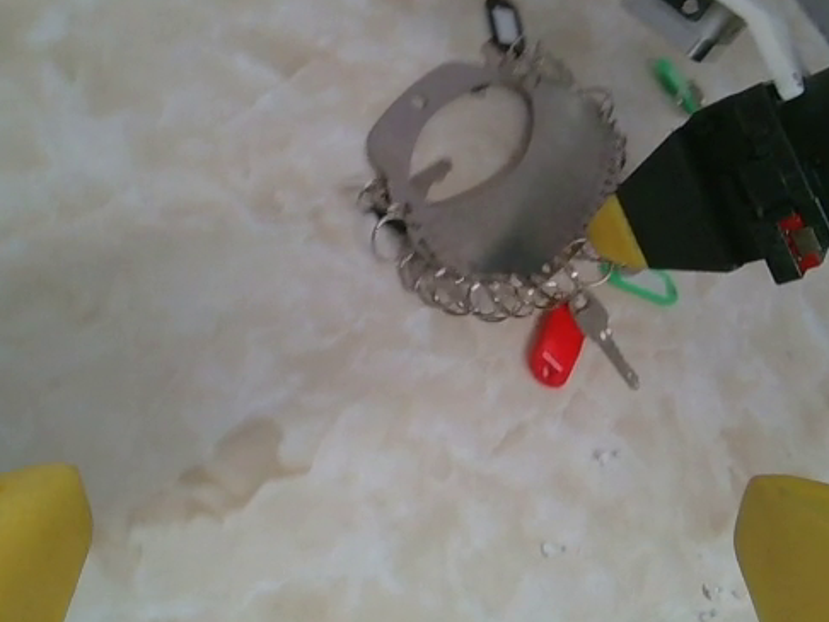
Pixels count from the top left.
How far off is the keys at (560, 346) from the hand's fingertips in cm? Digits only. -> 22.9
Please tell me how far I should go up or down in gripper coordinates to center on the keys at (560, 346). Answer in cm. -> down 10.1
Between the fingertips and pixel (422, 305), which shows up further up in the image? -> pixel (422, 305)
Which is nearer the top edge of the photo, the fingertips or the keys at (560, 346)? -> the keys at (560, 346)
